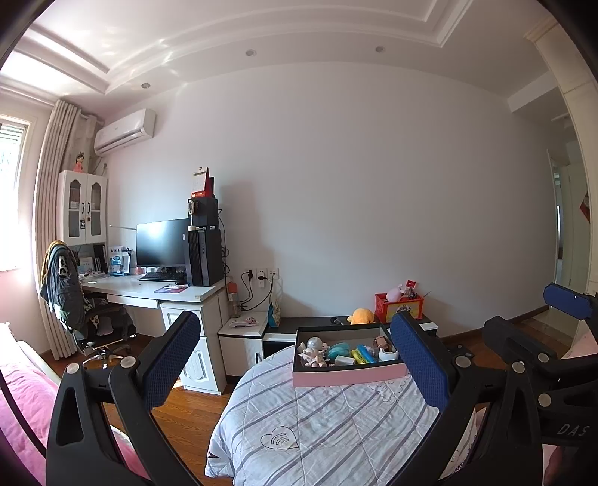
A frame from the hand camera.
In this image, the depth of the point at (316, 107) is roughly 163 centimeters.
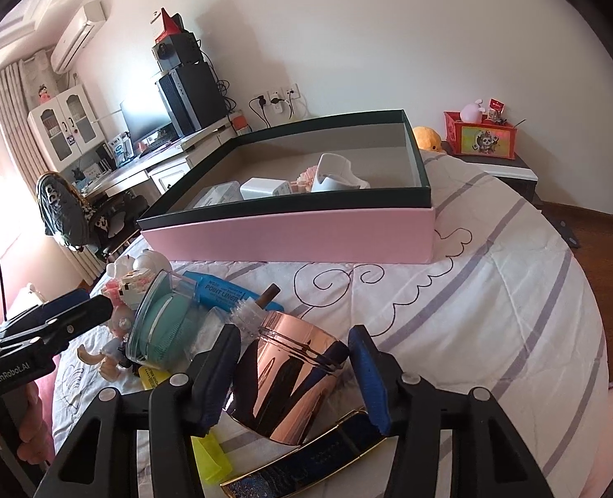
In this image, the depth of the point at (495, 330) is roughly 11 centimeters.
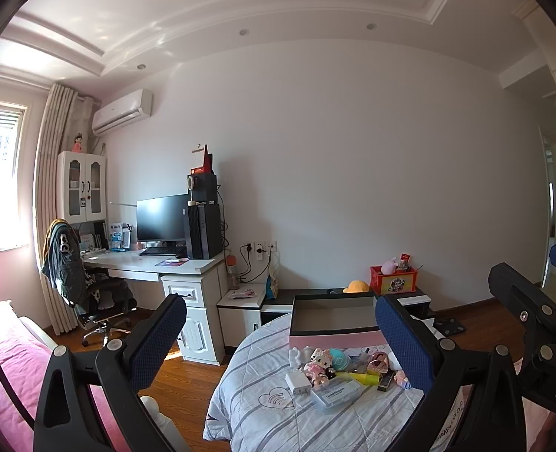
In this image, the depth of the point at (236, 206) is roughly 177 centimeters.
